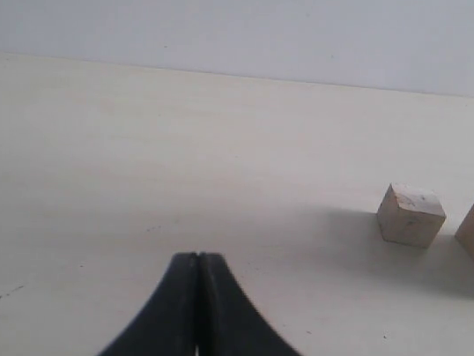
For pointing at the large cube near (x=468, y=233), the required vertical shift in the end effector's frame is down.
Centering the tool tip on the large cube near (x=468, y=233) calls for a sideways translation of 24.4 centimeters to the right.
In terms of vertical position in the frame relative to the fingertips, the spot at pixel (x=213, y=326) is further down.
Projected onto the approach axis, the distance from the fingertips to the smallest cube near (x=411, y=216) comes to 24.0 centimeters.
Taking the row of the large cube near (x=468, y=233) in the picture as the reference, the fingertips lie below it.
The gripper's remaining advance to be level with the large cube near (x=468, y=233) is 25.2 centimeters.
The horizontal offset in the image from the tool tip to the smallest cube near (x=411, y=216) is 18.4 centimeters to the right.
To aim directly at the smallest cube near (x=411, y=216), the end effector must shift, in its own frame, down.
